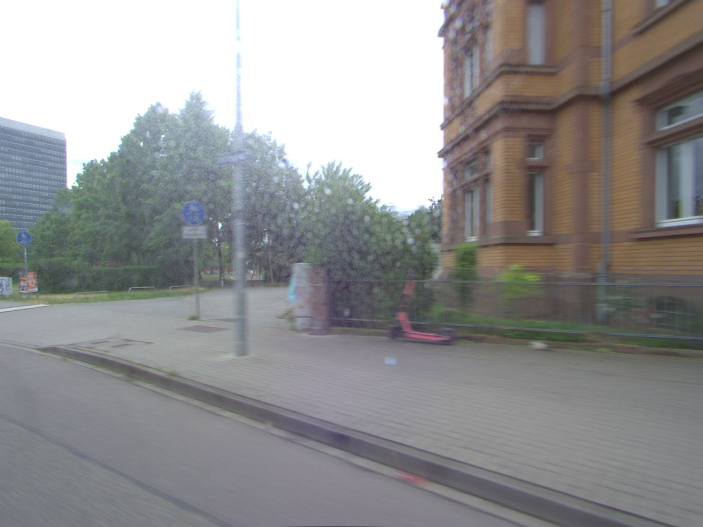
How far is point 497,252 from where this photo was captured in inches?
403

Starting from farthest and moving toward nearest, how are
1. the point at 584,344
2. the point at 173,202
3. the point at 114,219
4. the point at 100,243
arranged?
the point at 100,243 → the point at 114,219 → the point at 173,202 → the point at 584,344

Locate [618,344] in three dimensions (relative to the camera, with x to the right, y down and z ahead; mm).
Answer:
(4148, 1225, 6898)

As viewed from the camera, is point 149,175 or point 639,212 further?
point 149,175

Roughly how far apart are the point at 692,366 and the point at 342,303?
535 centimetres

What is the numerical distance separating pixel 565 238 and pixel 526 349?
3885mm

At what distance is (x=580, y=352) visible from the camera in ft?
21.8

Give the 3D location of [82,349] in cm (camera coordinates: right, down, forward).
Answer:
(-486, 150, 756)

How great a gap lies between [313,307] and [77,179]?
2366 inches

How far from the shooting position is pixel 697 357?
6153 mm

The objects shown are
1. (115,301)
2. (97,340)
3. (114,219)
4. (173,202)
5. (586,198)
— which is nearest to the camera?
(97,340)

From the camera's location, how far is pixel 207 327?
32.1 ft

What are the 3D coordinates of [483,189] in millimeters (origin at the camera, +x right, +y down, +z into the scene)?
(3339, -1798, 11190)

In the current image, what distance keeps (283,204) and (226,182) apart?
25.6ft

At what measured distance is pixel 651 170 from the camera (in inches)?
325

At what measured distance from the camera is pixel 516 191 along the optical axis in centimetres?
993

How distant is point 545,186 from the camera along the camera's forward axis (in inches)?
398

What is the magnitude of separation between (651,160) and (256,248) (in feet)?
119

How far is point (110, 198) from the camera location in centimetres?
3658

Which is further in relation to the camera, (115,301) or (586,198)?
(115,301)

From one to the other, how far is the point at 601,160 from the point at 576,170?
50 centimetres

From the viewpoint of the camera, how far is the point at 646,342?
22.8 feet

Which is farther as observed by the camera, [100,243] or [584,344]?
[100,243]
